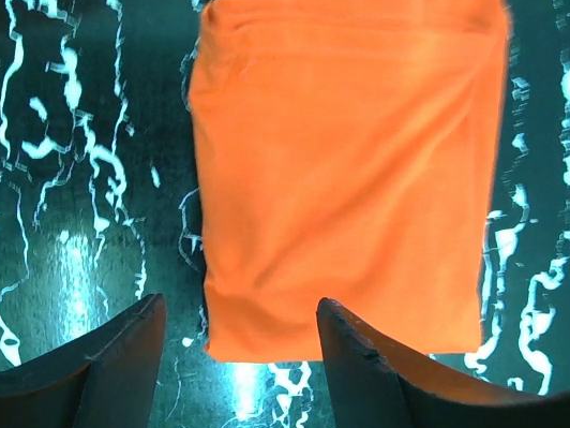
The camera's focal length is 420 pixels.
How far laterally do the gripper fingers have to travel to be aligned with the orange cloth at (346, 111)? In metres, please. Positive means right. 0.053
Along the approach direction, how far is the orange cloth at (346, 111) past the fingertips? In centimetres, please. 11.6
